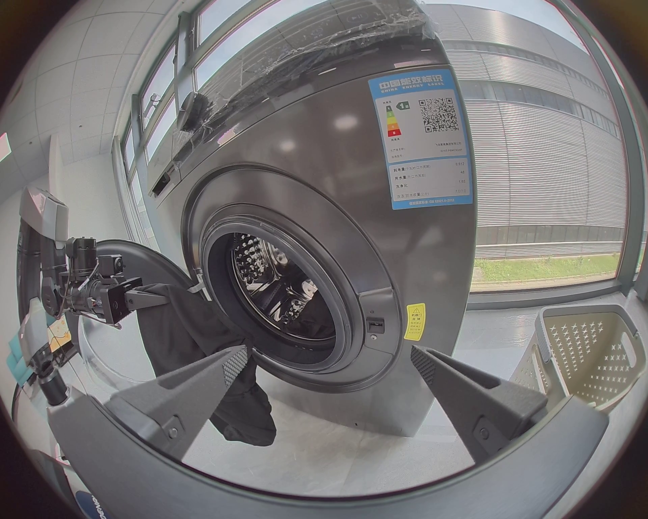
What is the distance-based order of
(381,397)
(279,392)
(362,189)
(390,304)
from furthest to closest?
1. (279,392)
2. (381,397)
3. (390,304)
4. (362,189)

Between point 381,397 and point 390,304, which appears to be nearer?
point 390,304

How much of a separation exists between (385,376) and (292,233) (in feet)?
0.81

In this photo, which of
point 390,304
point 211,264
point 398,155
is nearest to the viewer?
point 398,155

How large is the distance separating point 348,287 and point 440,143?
6.38 inches

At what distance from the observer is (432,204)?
0.12 m

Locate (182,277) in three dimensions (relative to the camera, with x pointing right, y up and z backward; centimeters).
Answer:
(-31.5, -4.0, -32.3)

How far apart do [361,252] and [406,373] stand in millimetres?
189

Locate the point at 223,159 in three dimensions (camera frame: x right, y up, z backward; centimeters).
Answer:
(-12.2, 12.1, -17.7)

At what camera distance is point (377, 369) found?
23.1cm

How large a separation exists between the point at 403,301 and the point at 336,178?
0.13m

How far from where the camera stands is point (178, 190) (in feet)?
0.79

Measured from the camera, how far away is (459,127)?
0.288 ft

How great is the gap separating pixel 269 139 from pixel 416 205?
149 mm

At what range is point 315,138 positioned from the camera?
0.13 m

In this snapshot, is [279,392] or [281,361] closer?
[281,361]

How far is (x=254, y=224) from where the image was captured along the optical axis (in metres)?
0.21

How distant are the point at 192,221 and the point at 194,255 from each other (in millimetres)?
83

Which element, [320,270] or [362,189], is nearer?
[362,189]

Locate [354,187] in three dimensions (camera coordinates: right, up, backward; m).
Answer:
(0.025, 0.060, -0.140)

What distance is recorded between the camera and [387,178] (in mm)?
126

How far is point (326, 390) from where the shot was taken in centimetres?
31.7

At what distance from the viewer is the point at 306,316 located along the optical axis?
16.57 inches
